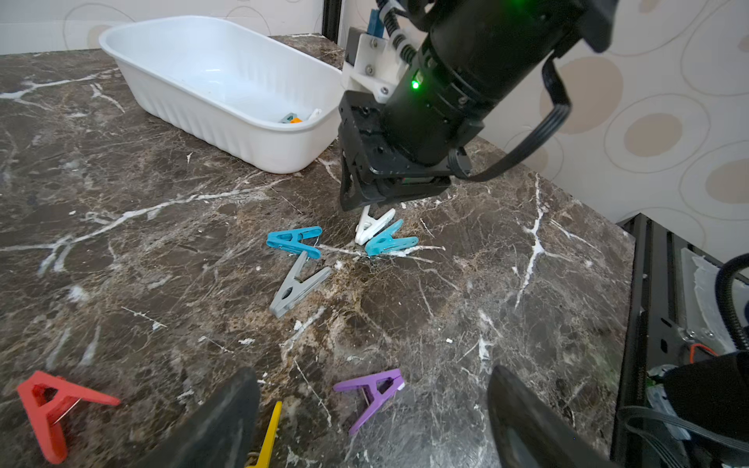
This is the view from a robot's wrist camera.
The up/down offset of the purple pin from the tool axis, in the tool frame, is 7.9 cm down.
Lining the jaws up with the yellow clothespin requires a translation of 5.6 cm left and 7.3 cm down.
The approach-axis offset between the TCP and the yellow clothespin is 3.0 cm.
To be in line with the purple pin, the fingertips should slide 0.2 cm left.
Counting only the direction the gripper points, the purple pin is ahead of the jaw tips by 5.5 cm.
